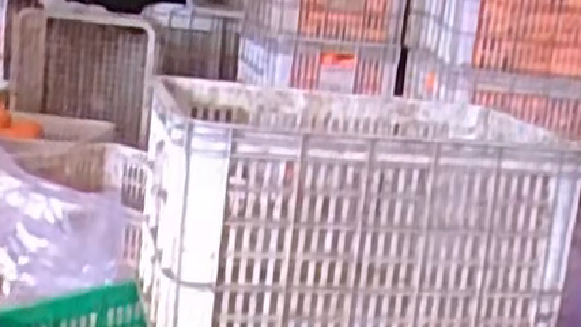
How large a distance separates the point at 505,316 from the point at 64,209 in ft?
2.120

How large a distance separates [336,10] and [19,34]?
870 millimetres

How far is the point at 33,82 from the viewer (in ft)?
9.182

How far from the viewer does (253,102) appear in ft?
4.616

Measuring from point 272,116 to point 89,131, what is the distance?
1080 millimetres

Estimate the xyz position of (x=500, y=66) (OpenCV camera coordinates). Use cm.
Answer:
(43.3, -20.1, 203.8)

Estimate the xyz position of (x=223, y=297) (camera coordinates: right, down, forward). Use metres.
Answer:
(-0.075, 0.151, 1.127)

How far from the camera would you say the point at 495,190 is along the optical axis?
1.168 m

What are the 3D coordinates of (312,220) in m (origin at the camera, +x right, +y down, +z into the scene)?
(0.025, 0.064, 1.134)

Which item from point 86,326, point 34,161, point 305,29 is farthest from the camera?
point 305,29

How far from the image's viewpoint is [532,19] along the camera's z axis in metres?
2.015

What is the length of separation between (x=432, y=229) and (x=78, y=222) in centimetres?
56.4

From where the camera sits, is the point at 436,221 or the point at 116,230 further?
the point at 116,230

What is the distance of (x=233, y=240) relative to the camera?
44.22 inches

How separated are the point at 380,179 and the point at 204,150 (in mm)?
205

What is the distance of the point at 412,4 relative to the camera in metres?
2.404

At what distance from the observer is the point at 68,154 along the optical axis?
204.5 centimetres

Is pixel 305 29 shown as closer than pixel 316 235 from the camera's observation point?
No

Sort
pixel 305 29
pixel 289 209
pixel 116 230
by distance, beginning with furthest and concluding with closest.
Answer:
pixel 305 29
pixel 116 230
pixel 289 209

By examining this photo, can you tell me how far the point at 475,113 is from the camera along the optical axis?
1.465 m

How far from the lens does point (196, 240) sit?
1.110 metres

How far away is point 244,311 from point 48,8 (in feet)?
5.799
